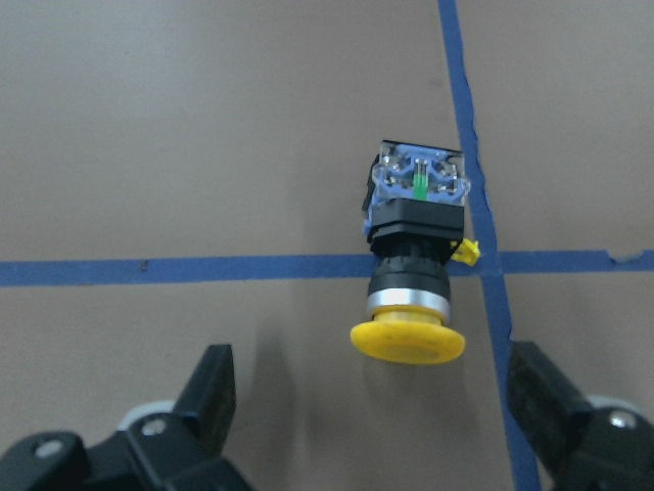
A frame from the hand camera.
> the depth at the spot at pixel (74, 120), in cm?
20.5 centimeters
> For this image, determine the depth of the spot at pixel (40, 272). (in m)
0.180 meters
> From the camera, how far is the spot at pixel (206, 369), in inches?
5.1 inches
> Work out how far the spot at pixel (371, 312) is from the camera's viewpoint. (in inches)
6.6 inches
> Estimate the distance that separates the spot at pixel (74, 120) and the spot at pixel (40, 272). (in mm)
69 millimeters
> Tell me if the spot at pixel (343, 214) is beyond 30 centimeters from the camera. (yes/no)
no
